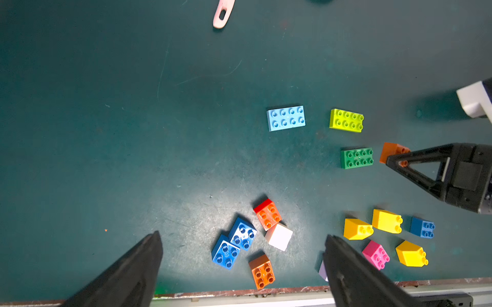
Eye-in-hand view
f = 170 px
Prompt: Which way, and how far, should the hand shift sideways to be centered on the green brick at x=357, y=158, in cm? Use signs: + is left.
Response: -20.7

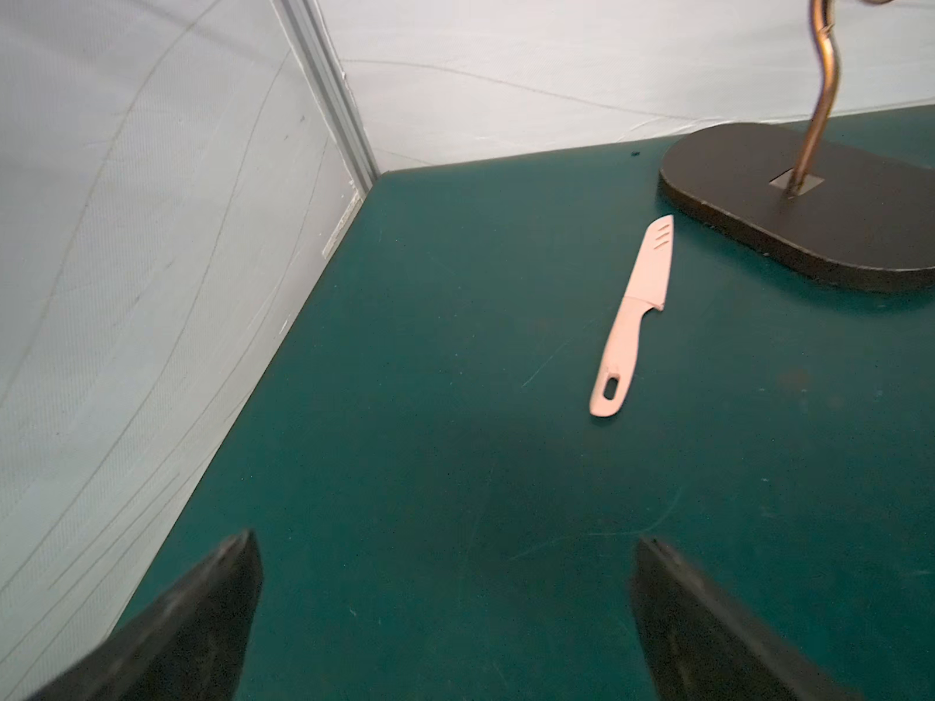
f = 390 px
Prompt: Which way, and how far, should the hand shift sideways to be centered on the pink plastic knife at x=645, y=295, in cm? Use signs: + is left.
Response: -15.4

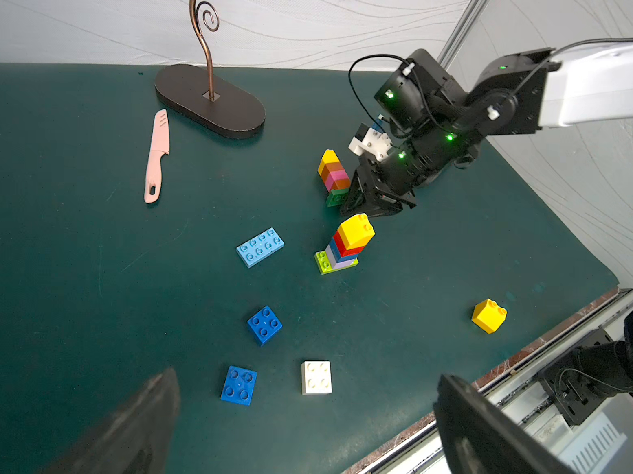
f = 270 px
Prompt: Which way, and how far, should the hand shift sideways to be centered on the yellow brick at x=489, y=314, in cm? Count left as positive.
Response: -27.6

